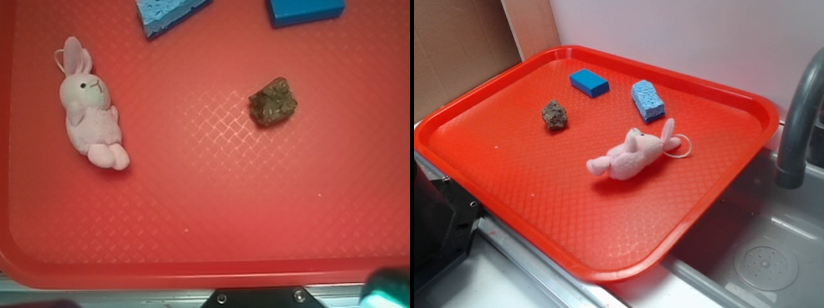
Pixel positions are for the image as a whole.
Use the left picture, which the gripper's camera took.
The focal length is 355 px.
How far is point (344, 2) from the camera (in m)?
0.29
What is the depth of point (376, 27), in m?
0.30
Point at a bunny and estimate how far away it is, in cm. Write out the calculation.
Pixel: (91, 119)
Endpoints: (64, 111), (110, 99)
Size in the image = √((110 - 64)² + (111 - 99)²) = 48 px
Physical size ≈ 3.6 cm
Depth = focal length × physical size / size in the image = 355 × 3.6 / 48 = 26.6 cm
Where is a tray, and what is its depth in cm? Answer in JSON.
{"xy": [230, 235], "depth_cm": 28.5}
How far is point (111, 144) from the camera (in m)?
0.27
